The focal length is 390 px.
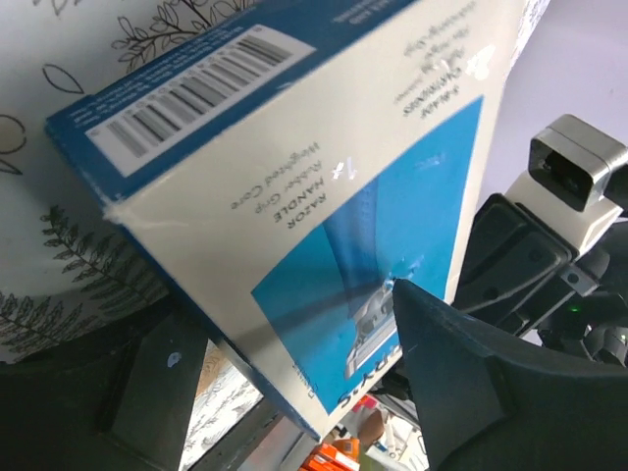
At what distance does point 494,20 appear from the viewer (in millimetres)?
96

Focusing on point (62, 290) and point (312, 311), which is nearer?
point (62, 290)

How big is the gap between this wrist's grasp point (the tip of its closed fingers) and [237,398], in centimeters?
17.0

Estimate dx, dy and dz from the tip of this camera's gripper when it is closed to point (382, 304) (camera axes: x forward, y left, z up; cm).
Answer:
(0.2, -3.1, -0.8)

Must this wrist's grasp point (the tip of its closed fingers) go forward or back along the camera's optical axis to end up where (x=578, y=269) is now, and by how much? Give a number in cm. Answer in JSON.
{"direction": "forward", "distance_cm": 7.1}

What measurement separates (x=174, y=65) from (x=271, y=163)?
0.099ft

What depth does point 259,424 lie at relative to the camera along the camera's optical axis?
0.405 meters

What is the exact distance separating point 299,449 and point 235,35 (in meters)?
0.950

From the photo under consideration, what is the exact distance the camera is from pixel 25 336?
0.302 ft

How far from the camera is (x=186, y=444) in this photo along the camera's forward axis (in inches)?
9.32

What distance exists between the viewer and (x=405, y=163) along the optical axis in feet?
0.345

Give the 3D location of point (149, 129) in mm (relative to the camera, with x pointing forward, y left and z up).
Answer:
(67, 27, 19)

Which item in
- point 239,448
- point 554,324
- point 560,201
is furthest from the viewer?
point 239,448

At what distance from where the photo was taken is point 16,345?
0.092 meters

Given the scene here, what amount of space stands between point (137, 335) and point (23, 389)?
37 mm

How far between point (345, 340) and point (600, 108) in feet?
2.387

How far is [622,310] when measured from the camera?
285 millimetres

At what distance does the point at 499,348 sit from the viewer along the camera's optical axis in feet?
0.260

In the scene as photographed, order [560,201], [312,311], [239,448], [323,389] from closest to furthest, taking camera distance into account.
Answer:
[312,311] → [323,389] → [560,201] → [239,448]

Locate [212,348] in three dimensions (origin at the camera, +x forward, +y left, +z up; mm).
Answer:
(194, 47, -55)

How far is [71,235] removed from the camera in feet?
0.290

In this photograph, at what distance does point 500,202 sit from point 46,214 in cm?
24.4

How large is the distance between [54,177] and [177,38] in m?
0.040

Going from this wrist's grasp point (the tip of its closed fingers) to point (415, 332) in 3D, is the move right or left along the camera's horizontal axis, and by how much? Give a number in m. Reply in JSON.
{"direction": "right", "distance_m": 0.035}

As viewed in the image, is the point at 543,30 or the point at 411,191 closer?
the point at 411,191

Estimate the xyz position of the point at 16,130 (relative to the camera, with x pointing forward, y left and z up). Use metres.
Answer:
(0.068, 0.052, 0.019)

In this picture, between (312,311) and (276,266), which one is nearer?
(276,266)
